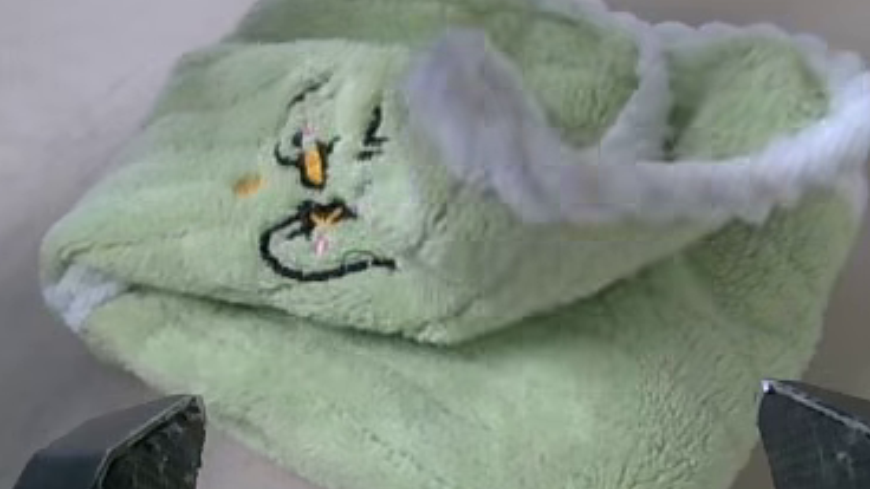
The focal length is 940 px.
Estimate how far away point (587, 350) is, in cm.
15.5
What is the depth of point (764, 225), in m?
0.16
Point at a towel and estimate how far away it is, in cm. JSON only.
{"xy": [481, 242], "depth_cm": 14.1}
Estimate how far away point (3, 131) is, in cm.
28.2
